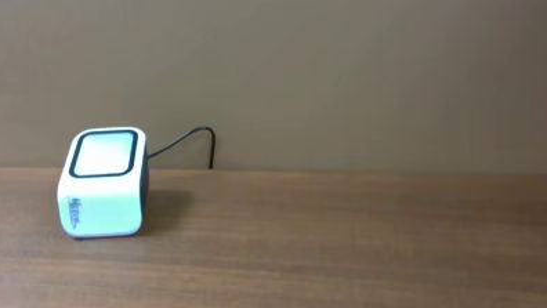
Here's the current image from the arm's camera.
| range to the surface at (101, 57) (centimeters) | 59 |
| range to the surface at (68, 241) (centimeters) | 47 |
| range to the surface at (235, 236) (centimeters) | 48 |
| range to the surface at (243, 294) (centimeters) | 39 |
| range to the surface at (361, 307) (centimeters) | 37 |
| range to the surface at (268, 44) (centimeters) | 57 |
